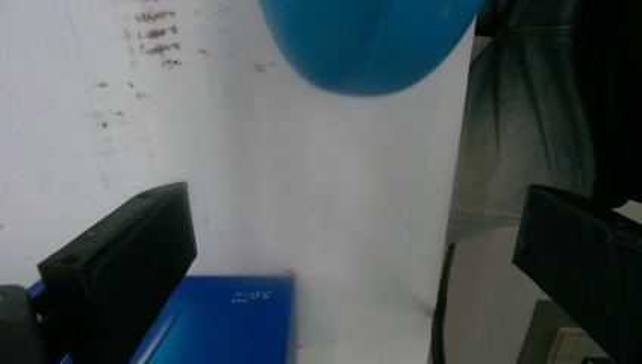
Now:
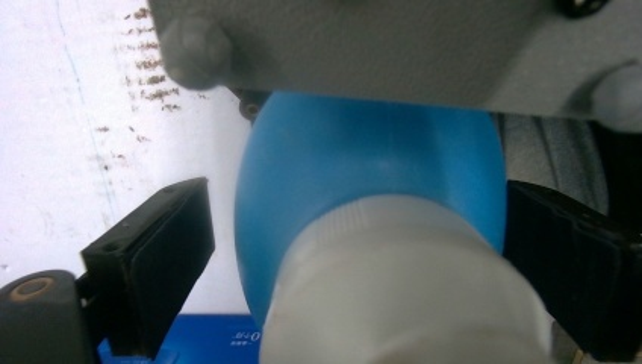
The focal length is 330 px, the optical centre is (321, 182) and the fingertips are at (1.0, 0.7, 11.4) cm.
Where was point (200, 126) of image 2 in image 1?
[202, 83]
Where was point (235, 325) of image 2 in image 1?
[234, 284]
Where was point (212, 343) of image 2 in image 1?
[213, 303]
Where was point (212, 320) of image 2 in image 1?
[212, 281]
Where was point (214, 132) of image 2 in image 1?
[215, 90]
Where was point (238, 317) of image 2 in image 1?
[237, 278]
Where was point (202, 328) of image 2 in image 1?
[202, 288]
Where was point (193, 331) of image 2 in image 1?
[194, 291]
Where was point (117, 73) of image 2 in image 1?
[116, 25]
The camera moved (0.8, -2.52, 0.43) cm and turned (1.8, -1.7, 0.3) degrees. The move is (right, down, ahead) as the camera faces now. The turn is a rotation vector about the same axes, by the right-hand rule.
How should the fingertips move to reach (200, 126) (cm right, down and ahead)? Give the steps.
Same point in image 1: (202, 83)
Lens distortion: small
Corrected for the turn = (202, 83) rotated by (-1.8, 1.7, -0.3) degrees = (213, 96)
Disparity in y = 96 - 126 = -30 px
Pixels from centre = 96 - 182 = -86 px
Depth = (focal length · move down - pixels from centre · move ahead) / disparity = (330 · (-2.52) - (-86) · 0.43) / (-30) = (-831.6 - (-36.98)) / (-30) = -794.62 / (-30) = 26.5 cm
Right of the camera = (x - centre x) · depth / focal length = (200 - 321) · 26.5 / 330 = -9.7 cm
Down from the camera = (y - centre y) · depth / focal length = (126 - 182) · 26.5 / 330 = -4.5 cm
Offset = (right, down, depth) - fingertips = (-9.7, -4.5, 26.5) - (1.0, 0.7, 11.4) = (-10.7, -5.2, 15.1) cm
If I closed now, would that point be between the fingertips? no
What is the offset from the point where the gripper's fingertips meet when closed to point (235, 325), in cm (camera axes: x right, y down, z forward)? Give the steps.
Same point in image 1: (234, 284)
Lens distortion: small
Corrected for the turn = (234, 284) rotated by (-1.8, 1.7, -0.3) degrees = (244, 295)
Disparity in y = 295 - 325 = -30 px
Pixels from centre = 295 - 182 = 113 px
Depth = (focal length · move down - pixels from centre · move ahead) / disparity = (330 · (-2.52) - 113 · 0.43) / (-30) = (-831.6 - 48.59) / (-30) = -880.19 / (-30) = 29.3 cm
Right of the camera = (x - centre x) · depth / focal length = (235 - 321) · 29.3 / 330 = -7.6 cm
Down from the camera = (y - centre y) · depth / focal length = (325 - 182) · 29.3 / 330 = 12.7 cm
Offset = (right, down, depth) - fingertips = (-7.6, 12.7, 29.3) - (1.0, 0.7, 11.4) = (-8.6, 12.0, 17.9) cm
If I closed now, would that point be between the fingertips? no
